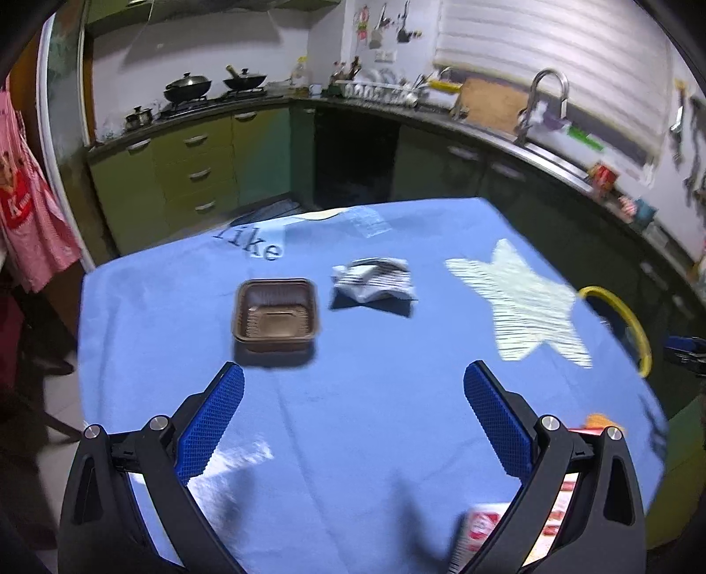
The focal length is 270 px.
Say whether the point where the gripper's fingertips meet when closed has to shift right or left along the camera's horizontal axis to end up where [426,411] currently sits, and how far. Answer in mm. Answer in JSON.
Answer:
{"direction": "right", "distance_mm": 60}

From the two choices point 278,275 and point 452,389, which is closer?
point 452,389

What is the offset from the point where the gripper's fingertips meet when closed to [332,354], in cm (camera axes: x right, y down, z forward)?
(-1.5, 1.8, 9.4)

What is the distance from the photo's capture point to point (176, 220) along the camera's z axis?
137.0cm

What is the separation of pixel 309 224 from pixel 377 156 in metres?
1.002

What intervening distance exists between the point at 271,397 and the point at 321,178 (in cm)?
154.8

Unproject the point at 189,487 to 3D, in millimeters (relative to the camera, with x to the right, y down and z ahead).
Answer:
(-113, 138, 130)

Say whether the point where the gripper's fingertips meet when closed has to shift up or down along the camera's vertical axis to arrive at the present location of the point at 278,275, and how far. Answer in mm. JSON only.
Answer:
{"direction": "up", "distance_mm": 52}

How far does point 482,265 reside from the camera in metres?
0.333

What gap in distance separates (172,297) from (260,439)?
0.180 meters

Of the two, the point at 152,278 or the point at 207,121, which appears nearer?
the point at 152,278

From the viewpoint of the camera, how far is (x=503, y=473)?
0.498ft

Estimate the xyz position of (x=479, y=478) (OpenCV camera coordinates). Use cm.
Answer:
(9.7, 13.9, 15.1)

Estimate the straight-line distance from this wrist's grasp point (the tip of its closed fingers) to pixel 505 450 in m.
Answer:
0.083

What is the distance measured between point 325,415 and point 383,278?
137mm

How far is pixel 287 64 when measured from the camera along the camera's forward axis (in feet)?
5.191

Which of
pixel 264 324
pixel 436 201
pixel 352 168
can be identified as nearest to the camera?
pixel 264 324

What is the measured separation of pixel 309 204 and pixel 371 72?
98.4 cm

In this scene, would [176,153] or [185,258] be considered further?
[176,153]

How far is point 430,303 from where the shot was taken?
27.6cm

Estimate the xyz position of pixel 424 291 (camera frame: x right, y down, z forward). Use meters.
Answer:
(0.081, -0.001, 0.288)

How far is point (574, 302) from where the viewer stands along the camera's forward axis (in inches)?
11.76

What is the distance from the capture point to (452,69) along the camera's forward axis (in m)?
1.114

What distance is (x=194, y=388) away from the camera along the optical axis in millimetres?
187

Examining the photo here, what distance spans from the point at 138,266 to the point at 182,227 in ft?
4.755

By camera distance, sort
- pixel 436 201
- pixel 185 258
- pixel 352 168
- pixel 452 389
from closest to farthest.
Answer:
pixel 452 389 < pixel 185 258 < pixel 436 201 < pixel 352 168

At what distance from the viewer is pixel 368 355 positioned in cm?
22.7
